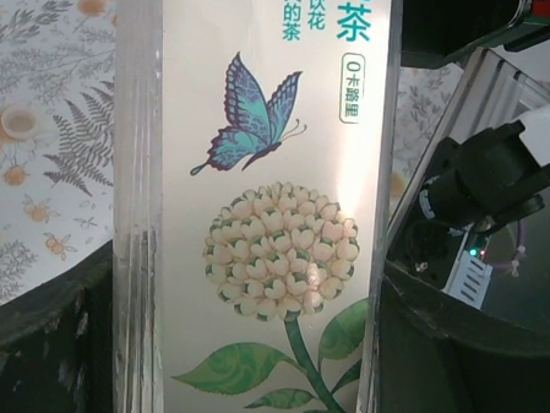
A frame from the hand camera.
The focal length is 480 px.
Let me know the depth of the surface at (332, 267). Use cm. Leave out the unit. 9.3
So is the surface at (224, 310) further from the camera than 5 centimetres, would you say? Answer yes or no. yes
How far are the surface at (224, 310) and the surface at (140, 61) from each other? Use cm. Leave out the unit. 4.9
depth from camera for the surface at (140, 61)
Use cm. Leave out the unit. 8.4
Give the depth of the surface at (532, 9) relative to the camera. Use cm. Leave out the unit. 11.6
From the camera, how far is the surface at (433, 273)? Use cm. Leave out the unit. 53.6
